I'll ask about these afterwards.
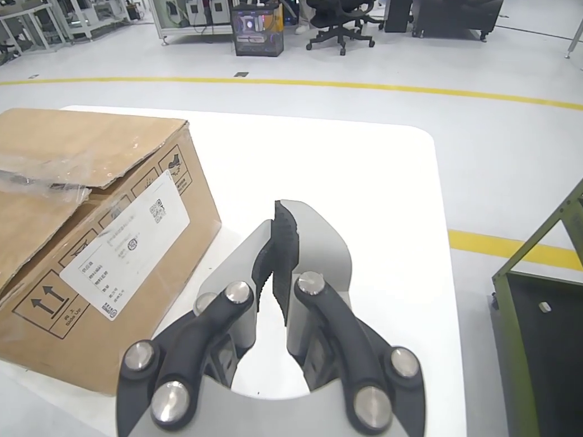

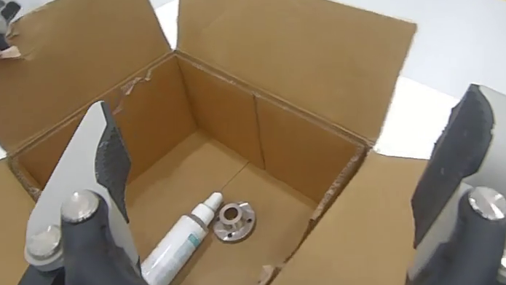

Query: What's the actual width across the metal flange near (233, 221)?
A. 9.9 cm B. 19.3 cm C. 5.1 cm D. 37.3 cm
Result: C
